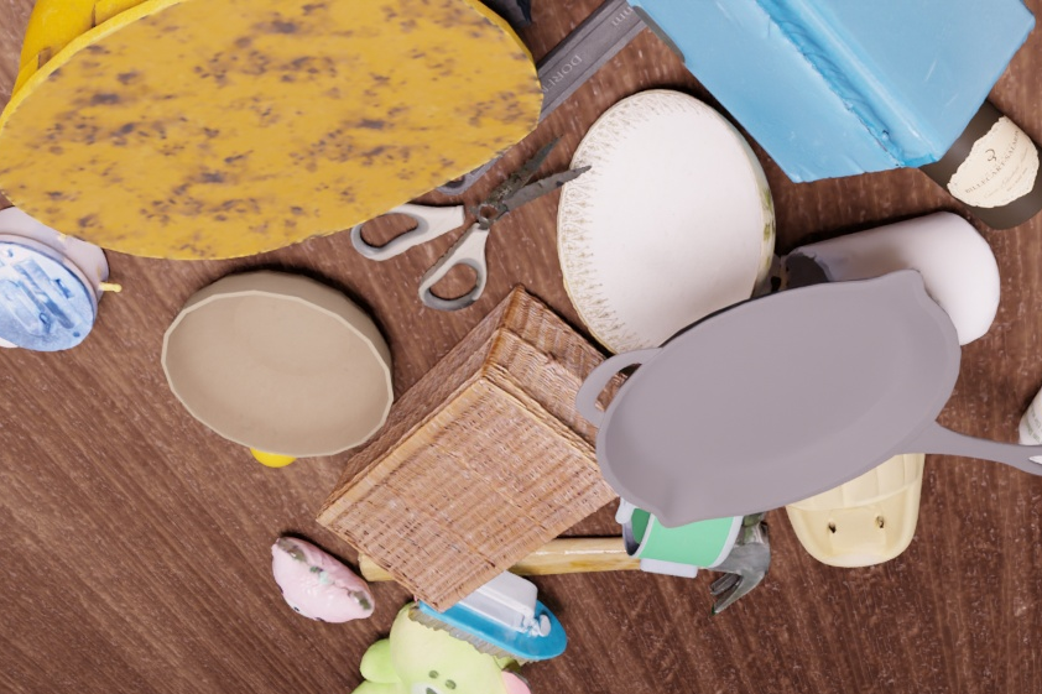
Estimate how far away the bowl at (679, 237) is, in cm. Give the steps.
Edge pixels: (654, 88), (654, 347)
Real size ≈ 14.2 cm
Size in pixels = 347 − 88 = 259 px
Focal length ≈ 1140 px
Distance from the camera = focal length × real size / size in pixels = 1140 × 14.2 / 259 = 62.5 cm
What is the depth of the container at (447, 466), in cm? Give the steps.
Edge pixels: (379, 568), (602, 353)
Real size ≈ 20.5 cm
Size in pixels = √((602 − 379)² + (568 − 353)²) = 310 px
Distance from the camera = focal length × real size / size in pixels = 1140 × 20.5 / 310 = 75.4 cm
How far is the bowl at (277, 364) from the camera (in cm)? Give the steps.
Edge pixels: (160, 363), (391, 363)
Real size ≈ 15.4 cm
Size in pixels = 391 − 160 = 231 px
Distance from the camera = focal length × real size / size in pixels = 1140 × 15.4 / 231 = 76.0 cm
